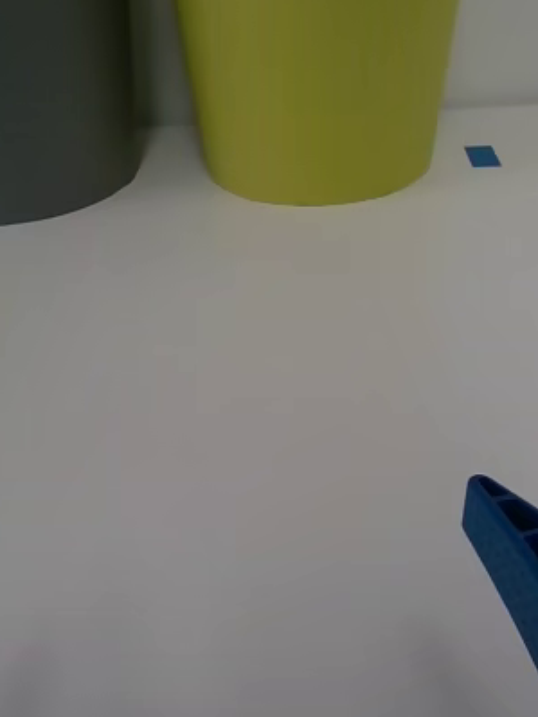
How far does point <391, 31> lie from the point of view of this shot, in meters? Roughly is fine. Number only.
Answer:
0.38
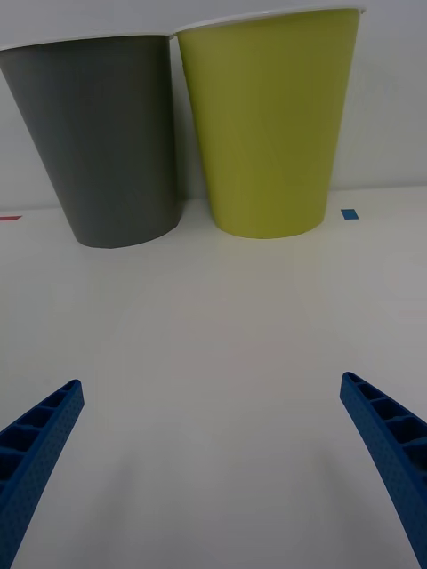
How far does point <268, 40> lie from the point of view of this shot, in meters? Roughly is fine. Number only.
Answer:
0.31
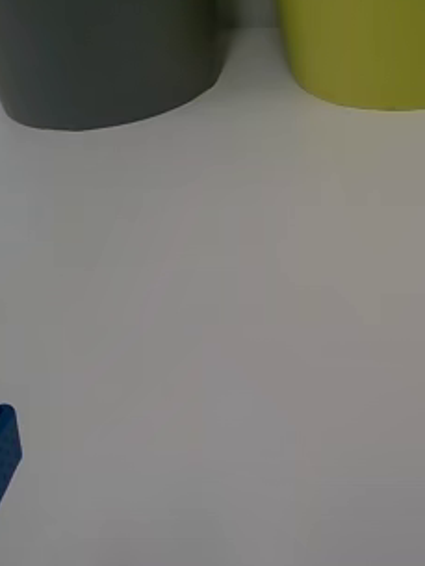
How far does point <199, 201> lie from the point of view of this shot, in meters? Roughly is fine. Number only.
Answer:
0.38
